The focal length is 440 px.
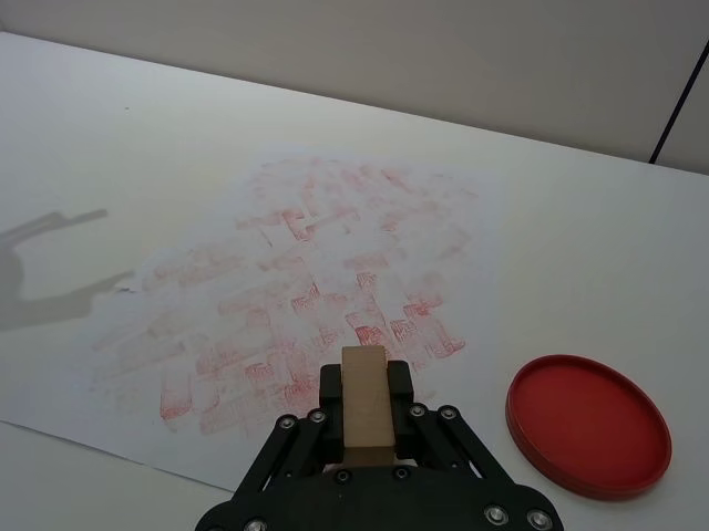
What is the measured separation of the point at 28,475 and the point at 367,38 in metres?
0.457

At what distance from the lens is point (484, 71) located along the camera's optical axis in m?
0.431

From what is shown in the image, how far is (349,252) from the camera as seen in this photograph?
0.910 feet

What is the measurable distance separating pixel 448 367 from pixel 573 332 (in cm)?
7.6

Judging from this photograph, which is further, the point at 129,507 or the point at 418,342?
the point at 418,342

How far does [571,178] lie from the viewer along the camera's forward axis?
1.206 ft

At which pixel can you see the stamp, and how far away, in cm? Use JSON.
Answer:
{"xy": [366, 407], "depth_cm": 15.0}

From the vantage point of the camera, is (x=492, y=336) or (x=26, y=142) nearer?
(x=492, y=336)

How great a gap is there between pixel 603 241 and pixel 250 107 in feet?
1.189

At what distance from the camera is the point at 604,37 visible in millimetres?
376

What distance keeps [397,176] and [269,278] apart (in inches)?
6.11

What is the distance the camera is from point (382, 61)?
467 millimetres

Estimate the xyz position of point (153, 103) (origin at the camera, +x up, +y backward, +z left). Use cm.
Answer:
(17.4, -46.2, 21.8)

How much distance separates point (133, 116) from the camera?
43.1 centimetres

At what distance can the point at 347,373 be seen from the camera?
0.159 metres

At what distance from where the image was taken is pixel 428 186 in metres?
0.347

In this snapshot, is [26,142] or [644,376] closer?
[644,376]

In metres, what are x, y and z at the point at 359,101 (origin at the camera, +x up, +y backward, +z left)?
(0.190, -0.501, -0.003)
